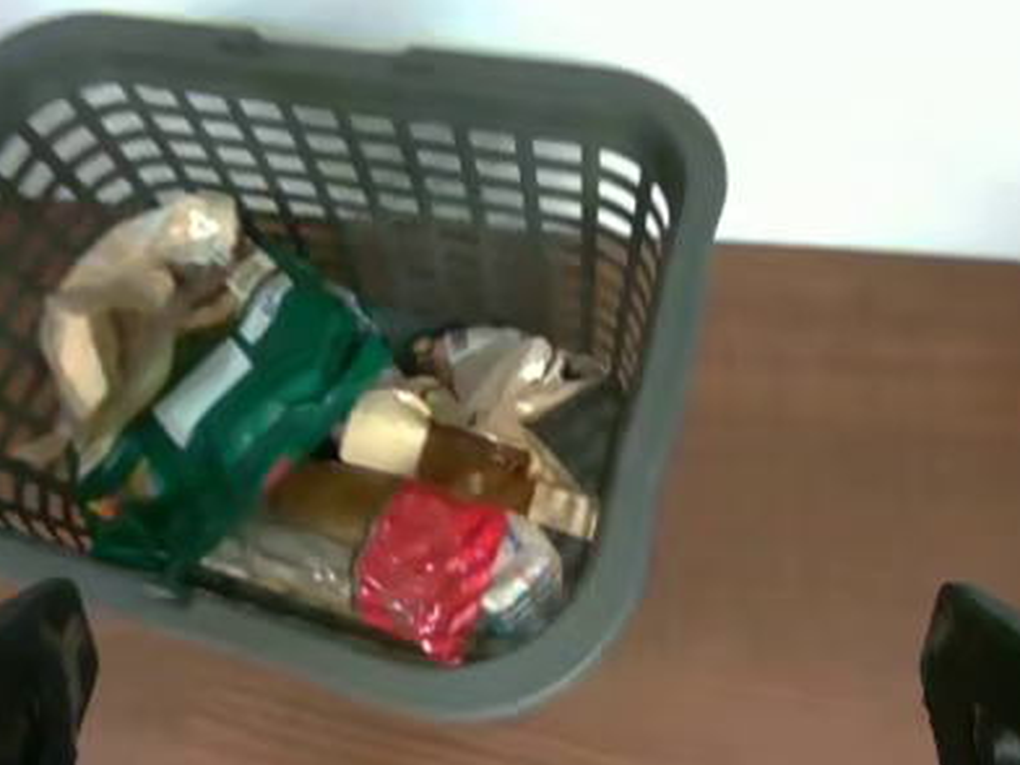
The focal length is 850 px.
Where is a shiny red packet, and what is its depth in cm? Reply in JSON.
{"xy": [441, 534], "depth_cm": 47.4}
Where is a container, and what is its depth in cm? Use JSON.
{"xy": [493, 188], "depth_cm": 49.8}
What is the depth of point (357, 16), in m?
0.56
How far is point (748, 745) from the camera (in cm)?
51.1
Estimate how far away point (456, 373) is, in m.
0.58
